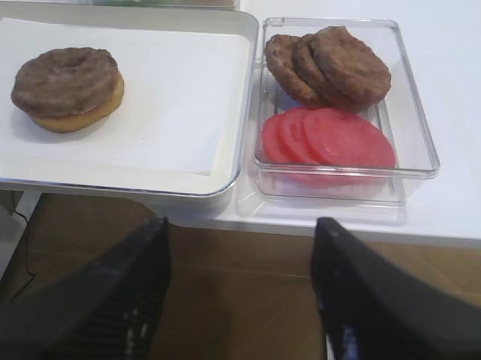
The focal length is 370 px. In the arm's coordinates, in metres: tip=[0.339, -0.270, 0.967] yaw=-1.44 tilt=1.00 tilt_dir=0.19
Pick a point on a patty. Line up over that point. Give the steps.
Patty: at (279, 48)
Where the gripper would land: (258, 336)
Gap right in the picture ≈ 0.026 m
Gap up in the picture ≈ 0.234 m
Picture right, in the arm's axes = (cos(yaw), sin(yaw)) = (cos(-1.44), sin(-1.44)) = (0.130, -0.991)
Picture up, in the arm's axes = (-sin(yaw), cos(yaw)) = (0.991, 0.130)
Move = gap right × picture right + gap up × picture up = 0.026 × (0.130, -0.991) + 0.234 × (0.991, 0.130) = (0.235, 0.005) m
Goal = tip + move = (0.339, -0.270) + (0.235, 0.005) = (0.574, -0.265) m
Distance to move = √(0.235² + 0.005²) = 0.235 m
Lined up before moving (within 0.02 m)? 0.235 ≥ 0.02, so no
